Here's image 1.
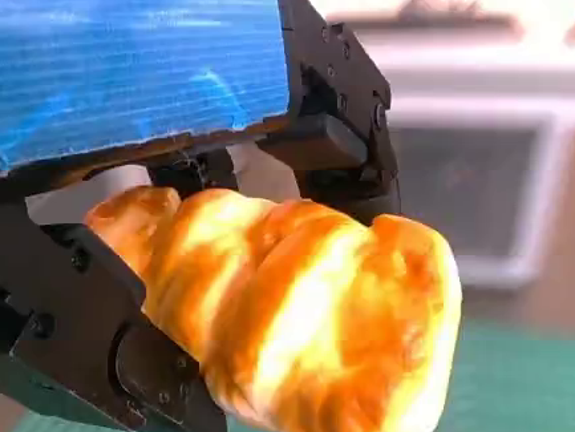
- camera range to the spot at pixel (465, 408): 32cm
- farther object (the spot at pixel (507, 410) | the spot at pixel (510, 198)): the spot at pixel (510, 198)
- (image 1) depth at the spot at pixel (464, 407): 32cm
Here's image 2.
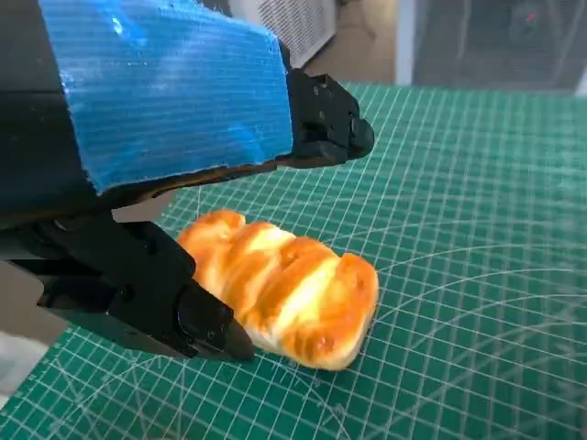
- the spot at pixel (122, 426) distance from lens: 18cm
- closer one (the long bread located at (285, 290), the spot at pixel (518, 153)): the long bread located at (285, 290)
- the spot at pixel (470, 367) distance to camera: 16cm
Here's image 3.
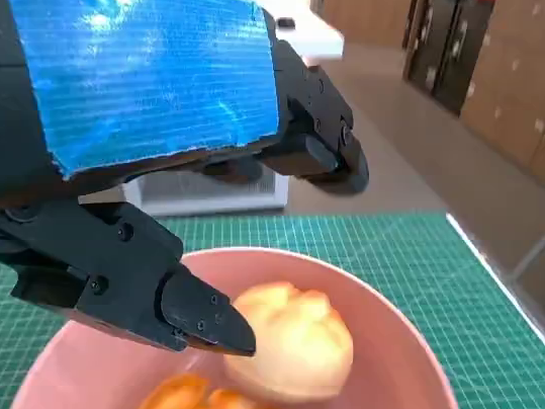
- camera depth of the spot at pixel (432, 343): 31cm
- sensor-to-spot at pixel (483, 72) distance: 215cm
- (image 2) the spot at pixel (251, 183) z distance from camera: 27cm
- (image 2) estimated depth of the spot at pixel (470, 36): 102cm
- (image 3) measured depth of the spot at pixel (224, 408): 20cm
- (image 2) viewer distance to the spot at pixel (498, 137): 25cm
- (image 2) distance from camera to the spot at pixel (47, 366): 21cm
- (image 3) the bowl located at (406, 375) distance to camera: 21cm
